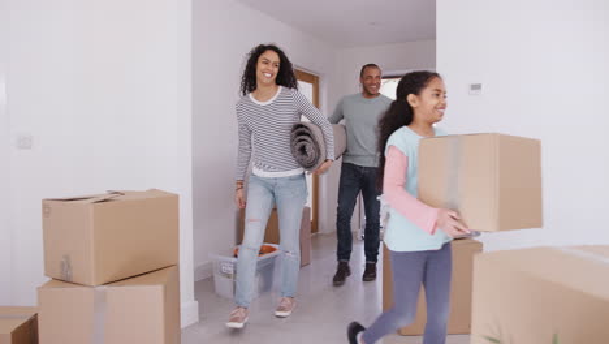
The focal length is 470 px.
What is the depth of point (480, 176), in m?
1.217
